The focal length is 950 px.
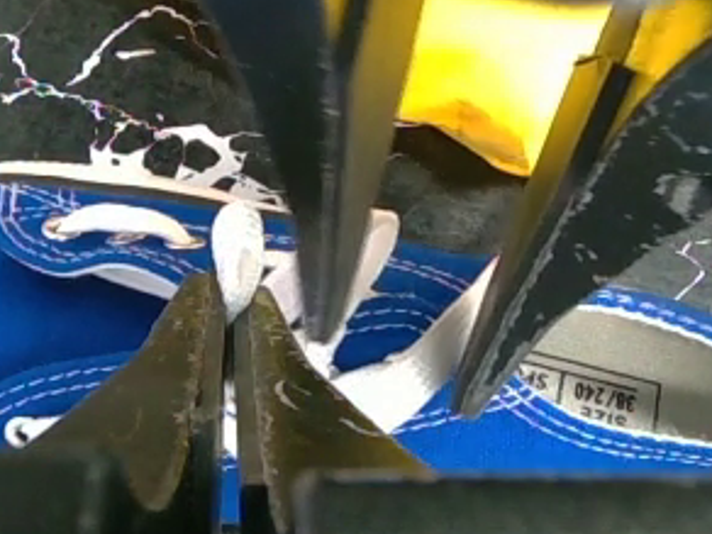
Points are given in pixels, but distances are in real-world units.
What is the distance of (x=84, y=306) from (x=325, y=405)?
5.16 inches

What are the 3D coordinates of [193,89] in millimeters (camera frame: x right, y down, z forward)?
(-48, -52, 274)

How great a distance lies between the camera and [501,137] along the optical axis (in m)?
0.247

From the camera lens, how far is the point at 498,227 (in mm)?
278

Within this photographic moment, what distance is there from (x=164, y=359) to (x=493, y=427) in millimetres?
111

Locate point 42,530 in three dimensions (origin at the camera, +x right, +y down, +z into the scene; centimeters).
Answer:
(-1.4, 1.2, 4.3)

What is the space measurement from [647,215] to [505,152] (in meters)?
0.133

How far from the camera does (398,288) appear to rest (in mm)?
201

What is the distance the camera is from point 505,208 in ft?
0.916

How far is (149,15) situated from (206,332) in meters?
0.189

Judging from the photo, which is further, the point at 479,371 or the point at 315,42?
the point at 479,371

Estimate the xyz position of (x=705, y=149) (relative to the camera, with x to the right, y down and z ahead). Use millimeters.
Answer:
(37, -13, 106)

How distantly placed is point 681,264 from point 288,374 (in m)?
0.203

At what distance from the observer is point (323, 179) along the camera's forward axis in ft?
0.458

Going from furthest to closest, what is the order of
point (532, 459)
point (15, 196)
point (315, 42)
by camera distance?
point (15, 196) > point (532, 459) > point (315, 42)

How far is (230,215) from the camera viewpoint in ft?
0.415

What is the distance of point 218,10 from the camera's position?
112mm

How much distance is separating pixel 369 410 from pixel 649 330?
171mm

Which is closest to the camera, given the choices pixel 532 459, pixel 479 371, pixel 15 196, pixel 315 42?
pixel 315 42

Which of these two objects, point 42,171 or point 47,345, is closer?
point 47,345

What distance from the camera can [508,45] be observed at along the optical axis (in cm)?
24.7

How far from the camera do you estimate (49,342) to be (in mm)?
209

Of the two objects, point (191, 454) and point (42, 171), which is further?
point (42, 171)
